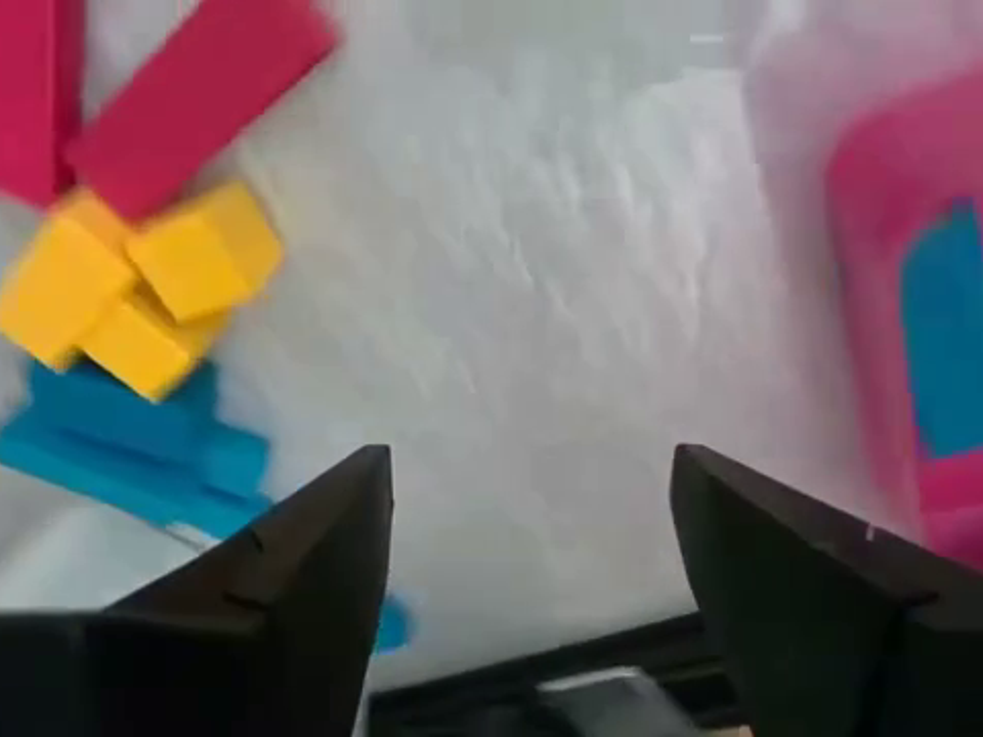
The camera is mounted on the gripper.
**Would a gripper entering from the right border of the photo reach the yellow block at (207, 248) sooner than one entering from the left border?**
no

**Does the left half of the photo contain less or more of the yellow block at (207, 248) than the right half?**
more

